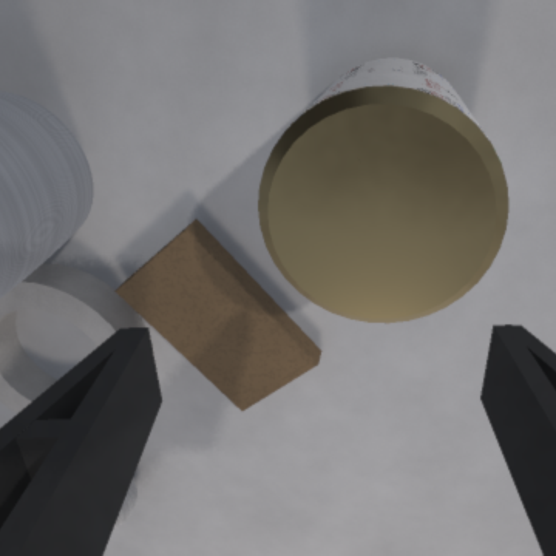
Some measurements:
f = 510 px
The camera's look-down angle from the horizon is 60°.
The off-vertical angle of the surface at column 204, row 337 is 90°.
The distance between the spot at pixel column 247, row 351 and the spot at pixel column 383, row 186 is 18 cm.
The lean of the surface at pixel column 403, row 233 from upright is 90°.
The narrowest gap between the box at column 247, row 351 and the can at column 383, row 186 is 7 cm.
